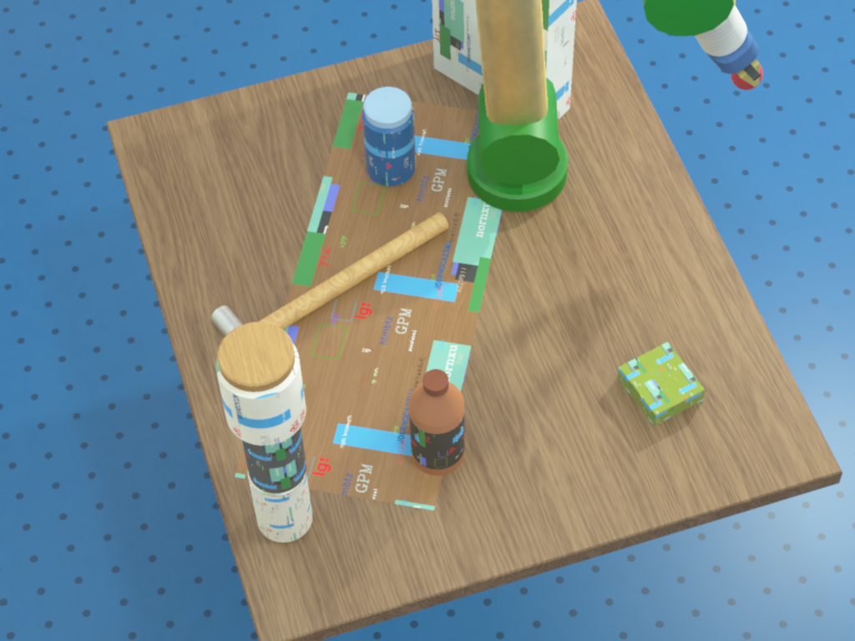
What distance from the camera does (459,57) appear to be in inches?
101.18

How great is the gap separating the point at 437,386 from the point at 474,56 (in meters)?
0.596

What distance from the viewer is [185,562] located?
2913mm

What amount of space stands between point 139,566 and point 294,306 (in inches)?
28.53

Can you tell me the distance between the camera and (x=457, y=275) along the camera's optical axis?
243.0 cm

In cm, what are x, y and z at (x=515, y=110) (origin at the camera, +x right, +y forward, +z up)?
(11.1, 235.5, 26.5)

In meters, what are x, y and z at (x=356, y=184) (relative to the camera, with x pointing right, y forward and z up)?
(-0.096, 2.518, 0.183)

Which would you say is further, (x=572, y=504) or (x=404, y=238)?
(x=404, y=238)

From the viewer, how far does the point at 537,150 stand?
239.5cm

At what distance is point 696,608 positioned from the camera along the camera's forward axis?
2.851 metres

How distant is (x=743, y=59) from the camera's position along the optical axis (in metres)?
2.277

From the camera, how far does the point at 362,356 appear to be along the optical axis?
92.98 inches

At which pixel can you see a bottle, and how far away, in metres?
(437, 424), 2.166 metres

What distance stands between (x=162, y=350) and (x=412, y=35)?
32.29 inches

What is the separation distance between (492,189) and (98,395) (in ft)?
3.072

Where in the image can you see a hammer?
(341, 278)

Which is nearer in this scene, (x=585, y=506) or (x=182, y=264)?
(x=585, y=506)

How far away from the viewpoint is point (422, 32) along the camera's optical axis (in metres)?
3.533

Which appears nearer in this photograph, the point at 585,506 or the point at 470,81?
the point at 585,506
